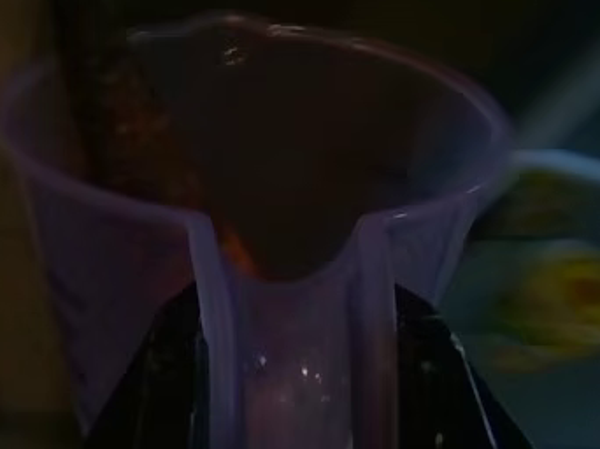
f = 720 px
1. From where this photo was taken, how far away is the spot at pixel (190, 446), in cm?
7.1 cm.
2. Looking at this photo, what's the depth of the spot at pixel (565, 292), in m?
0.461 m.
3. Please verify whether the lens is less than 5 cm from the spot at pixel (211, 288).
No.
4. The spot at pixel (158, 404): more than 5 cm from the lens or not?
Yes.
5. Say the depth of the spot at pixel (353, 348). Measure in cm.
9.0 cm.
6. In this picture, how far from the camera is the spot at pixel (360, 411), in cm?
8.7 cm.
